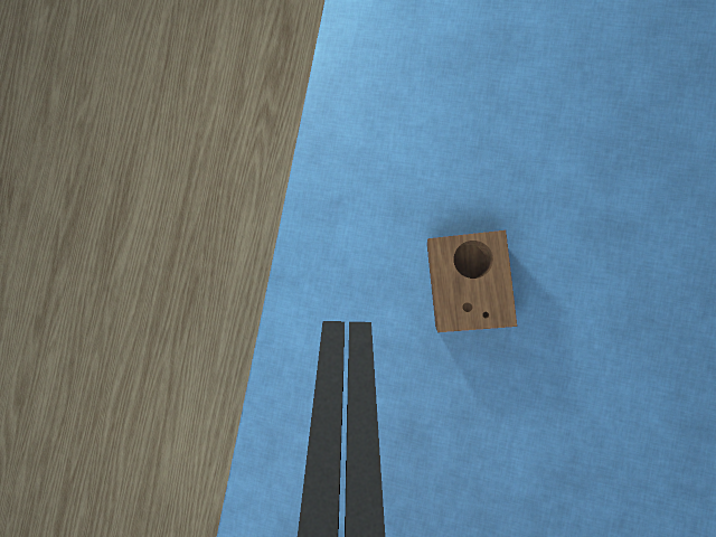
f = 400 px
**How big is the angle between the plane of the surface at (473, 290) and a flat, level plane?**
0 deg

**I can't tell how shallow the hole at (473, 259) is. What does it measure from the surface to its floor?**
3.6 cm

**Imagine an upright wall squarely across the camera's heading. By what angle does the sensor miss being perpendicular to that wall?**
9 deg

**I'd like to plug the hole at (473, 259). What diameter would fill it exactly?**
3.5 cm

